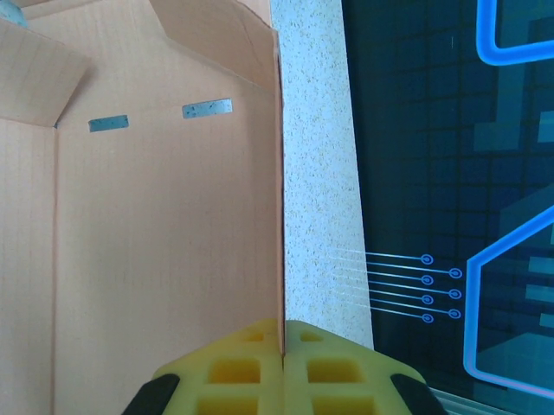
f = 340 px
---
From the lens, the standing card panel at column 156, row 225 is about 17 cm away.
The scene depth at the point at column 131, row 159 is 17 cm.
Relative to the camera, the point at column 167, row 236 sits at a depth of 17 cm.
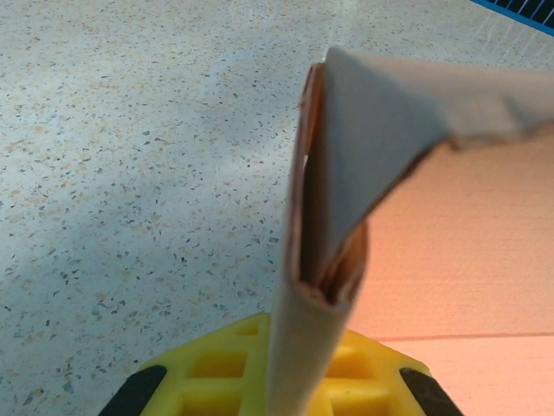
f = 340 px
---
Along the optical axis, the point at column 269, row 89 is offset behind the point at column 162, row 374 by 19 cm.
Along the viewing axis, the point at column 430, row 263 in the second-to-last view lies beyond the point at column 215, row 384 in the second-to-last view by 45 cm.
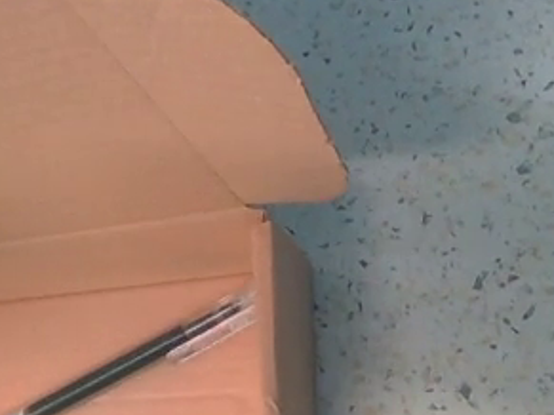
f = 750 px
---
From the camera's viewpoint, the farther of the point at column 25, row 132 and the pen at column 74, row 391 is the pen at column 74, row 391.
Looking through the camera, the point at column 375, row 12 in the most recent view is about 26 cm away.
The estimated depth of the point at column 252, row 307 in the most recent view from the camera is 23 cm.
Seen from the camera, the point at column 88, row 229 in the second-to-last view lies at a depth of 16 cm.
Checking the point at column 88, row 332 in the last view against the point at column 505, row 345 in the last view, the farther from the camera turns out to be the point at column 88, row 332 in the last view.
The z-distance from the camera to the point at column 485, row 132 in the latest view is 23 cm.
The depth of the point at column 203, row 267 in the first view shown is 16 cm.
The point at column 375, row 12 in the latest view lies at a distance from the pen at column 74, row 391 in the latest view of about 16 cm.
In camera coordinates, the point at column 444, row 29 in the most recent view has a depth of 25 cm.
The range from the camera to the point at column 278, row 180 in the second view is 20 cm.
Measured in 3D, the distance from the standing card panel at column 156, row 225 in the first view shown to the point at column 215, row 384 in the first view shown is 12 cm.
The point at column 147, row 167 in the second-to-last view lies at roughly 19 cm from the camera.
